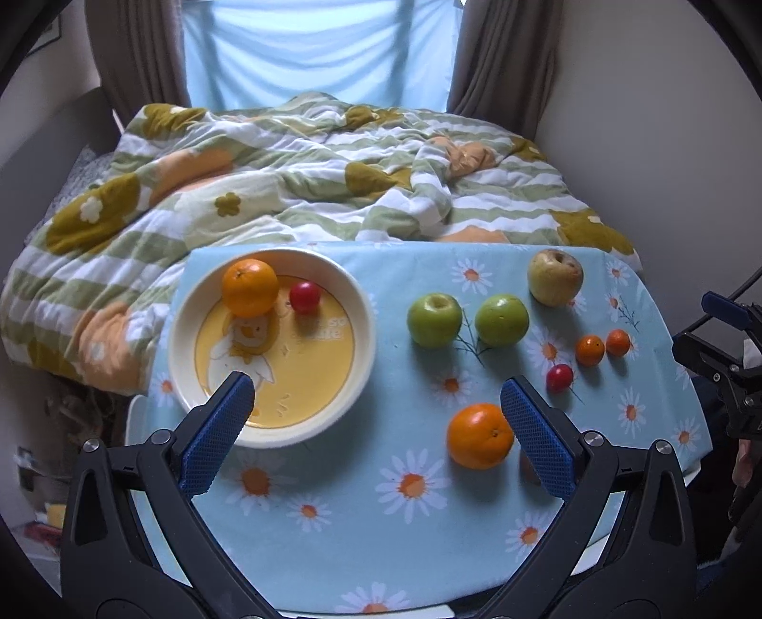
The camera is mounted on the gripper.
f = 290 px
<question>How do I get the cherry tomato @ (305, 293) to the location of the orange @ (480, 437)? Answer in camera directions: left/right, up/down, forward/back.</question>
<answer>14.6 cm right, 10.8 cm down, 7.9 cm back</answer>
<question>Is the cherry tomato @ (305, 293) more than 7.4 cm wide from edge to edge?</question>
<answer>No</answer>
